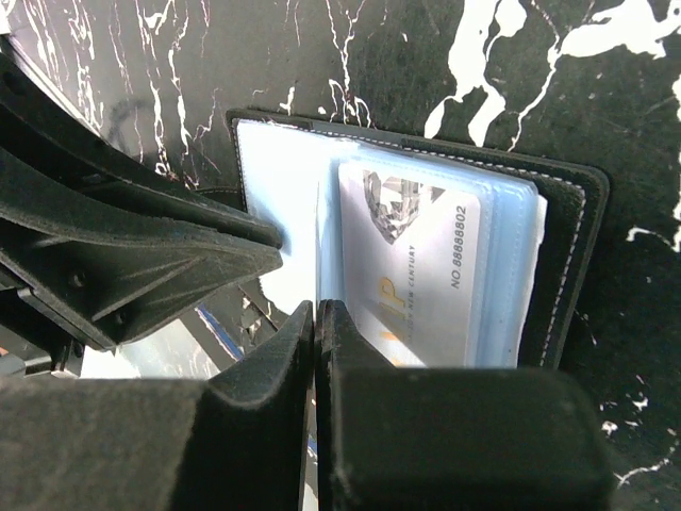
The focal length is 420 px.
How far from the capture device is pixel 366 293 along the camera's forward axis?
153 millimetres

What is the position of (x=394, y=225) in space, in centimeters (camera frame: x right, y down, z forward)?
(1.6, -1.1, 13.0)

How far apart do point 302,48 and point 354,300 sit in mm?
94

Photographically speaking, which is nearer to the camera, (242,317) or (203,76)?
(203,76)

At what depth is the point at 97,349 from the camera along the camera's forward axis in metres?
0.175

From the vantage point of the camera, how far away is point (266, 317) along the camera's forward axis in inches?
10.20

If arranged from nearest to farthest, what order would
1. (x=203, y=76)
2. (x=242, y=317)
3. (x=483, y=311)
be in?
(x=483, y=311) → (x=203, y=76) → (x=242, y=317)

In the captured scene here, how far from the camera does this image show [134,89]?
0.905 feet

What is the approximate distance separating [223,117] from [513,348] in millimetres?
167

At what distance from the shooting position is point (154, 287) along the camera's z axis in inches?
6.99

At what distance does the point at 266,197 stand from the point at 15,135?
9.3 cm

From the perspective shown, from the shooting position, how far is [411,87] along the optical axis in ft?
0.403

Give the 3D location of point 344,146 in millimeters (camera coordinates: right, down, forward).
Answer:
(1, -38, 142)

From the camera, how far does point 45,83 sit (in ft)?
1.483

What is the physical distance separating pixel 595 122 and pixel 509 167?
2.2cm

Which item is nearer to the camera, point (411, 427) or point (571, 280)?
point (411, 427)

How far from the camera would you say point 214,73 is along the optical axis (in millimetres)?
197

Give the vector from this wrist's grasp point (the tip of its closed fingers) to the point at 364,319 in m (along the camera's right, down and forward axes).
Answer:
(0.017, 0.006, 0.012)

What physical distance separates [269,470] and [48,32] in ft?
1.522

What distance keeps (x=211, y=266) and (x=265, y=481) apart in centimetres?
12.5

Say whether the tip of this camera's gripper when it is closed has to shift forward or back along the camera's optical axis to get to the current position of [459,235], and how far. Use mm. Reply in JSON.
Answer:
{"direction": "back", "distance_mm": 37}

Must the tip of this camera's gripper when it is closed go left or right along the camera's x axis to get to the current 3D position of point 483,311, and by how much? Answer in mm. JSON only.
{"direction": "right", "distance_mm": 48}

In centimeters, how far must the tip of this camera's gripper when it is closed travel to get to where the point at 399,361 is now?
3.6

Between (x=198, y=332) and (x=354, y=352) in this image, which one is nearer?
(x=354, y=352)

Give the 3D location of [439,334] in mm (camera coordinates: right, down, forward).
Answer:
(31, 24, 132)

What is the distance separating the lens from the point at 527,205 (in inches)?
3.88

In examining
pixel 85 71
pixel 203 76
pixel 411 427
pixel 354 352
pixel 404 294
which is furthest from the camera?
pixel 85 71
